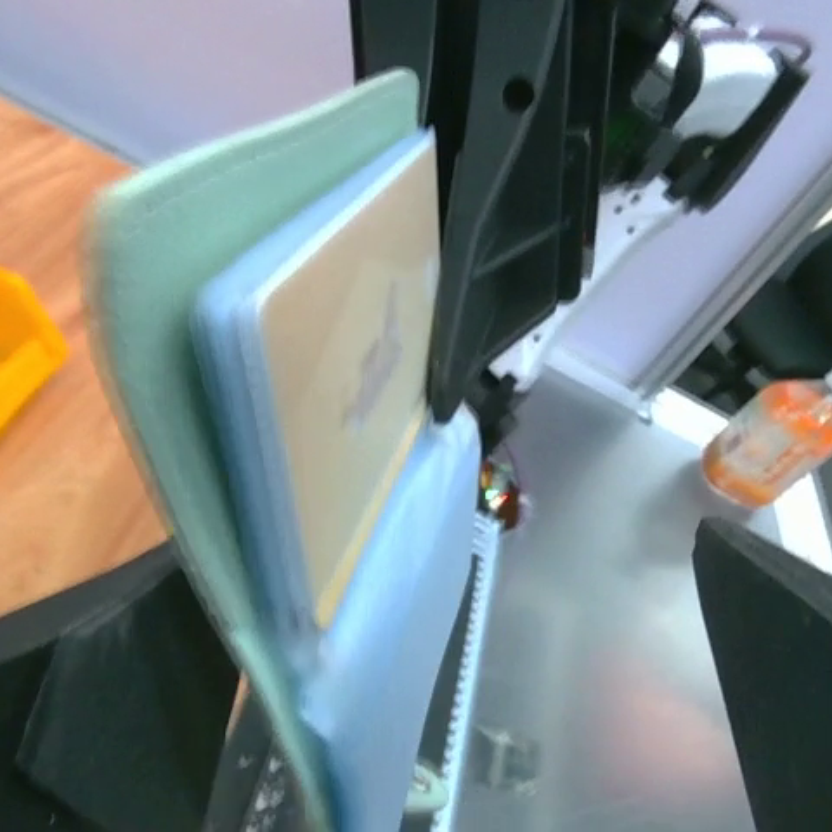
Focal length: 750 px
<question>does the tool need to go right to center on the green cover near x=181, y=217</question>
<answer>no</answer>
